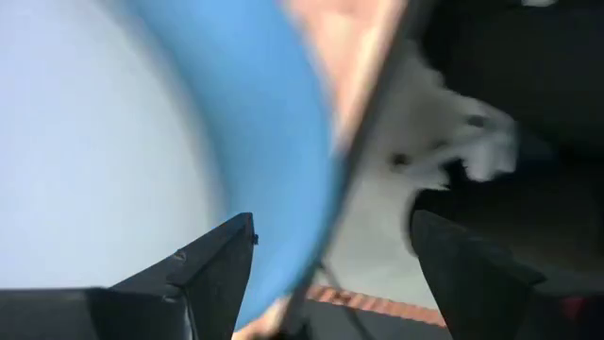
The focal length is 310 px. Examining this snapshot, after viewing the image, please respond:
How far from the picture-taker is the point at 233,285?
0.085 meters

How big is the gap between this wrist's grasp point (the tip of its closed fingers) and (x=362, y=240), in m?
1.078

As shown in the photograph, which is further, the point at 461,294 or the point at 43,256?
the point at 43,256

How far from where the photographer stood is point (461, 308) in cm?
7.8

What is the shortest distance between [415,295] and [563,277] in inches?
54.01

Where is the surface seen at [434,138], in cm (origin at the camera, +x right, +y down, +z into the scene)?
(45.5, -12.2, 106.6)

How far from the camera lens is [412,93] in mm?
1004

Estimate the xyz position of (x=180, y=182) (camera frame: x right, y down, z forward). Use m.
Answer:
(-0.079, 0.006, 0.194)

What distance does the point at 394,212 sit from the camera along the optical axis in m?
1.131

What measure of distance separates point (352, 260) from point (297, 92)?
108.6 centimetres

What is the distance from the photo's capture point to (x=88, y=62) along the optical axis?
0.539 feet

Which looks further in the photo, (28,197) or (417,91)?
(417,91)

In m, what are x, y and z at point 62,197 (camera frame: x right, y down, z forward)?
(-0.146, 0.015, 0.182)

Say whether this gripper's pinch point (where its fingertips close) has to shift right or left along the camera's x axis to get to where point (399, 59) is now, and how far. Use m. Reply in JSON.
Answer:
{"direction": "right", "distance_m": 0.052}

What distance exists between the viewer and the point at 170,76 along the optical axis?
17.4 centimetres

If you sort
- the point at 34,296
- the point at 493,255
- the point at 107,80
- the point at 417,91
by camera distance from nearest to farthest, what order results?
1. the point at 34,296
2. the point at 493,255
3. the point at 107,80
4. the point at 417,91

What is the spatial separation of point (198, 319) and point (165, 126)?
0.145 m

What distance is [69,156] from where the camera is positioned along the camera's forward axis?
0.176 meters

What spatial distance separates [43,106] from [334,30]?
171mm

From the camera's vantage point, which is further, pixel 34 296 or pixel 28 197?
pixel 28 197

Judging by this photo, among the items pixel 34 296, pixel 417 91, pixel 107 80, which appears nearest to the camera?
pixel 34 296

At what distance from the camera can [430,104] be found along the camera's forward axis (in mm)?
1025

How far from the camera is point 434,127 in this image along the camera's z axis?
105.3 centimetres

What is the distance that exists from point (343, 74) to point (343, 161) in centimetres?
5.8

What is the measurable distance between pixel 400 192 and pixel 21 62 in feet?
3.545

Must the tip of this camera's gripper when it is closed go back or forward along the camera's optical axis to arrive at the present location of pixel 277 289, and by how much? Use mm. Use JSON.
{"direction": "forward", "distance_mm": 82}

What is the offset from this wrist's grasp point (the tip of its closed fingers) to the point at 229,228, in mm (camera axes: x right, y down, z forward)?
(-32, -3, -20)
